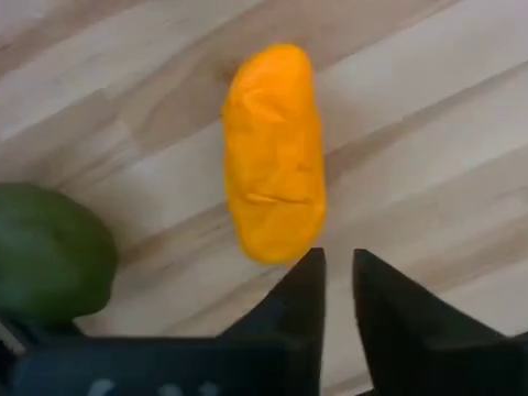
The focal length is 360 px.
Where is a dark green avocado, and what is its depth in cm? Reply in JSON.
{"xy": [28, 252], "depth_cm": 16.7}
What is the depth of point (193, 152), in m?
0.200
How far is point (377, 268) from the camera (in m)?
0.089
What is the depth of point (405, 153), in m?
0.206
